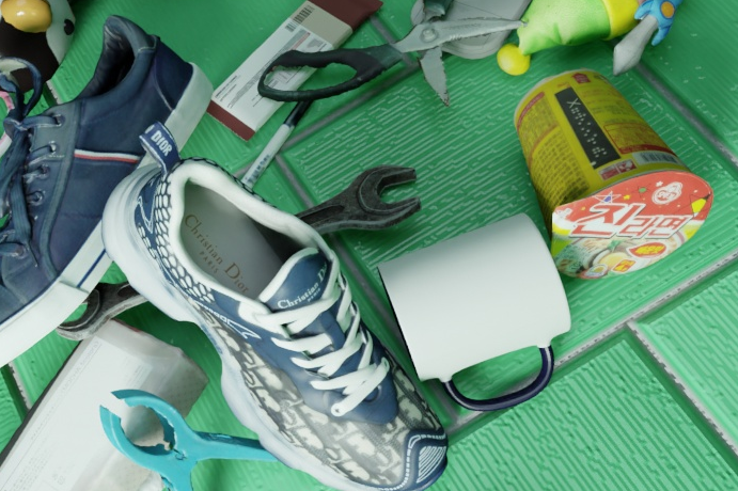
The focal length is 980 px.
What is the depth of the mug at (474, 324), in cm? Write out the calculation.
Opposite edges: (455, 237), (518, 404)
Actual span ~ 11.2 cm
Apparent span = sqrt((518 - 455)**2 + (404 - 237)**2) = 178 px
Depth = focal length * actual span / apparent span = 980 * 11.2 / 178 = 61.7 cm
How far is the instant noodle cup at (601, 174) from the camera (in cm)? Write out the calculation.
Opposite edges: (577, 69), (634, 271)
Actual span ~ 13.5 cm
Apparent span = sqrt((634 - 577)**2 + (271 - 69)**2) = 210 px
Depth = focal length * actual span / apparent span = 980 * 13.5 / 210 = 63.0 cm
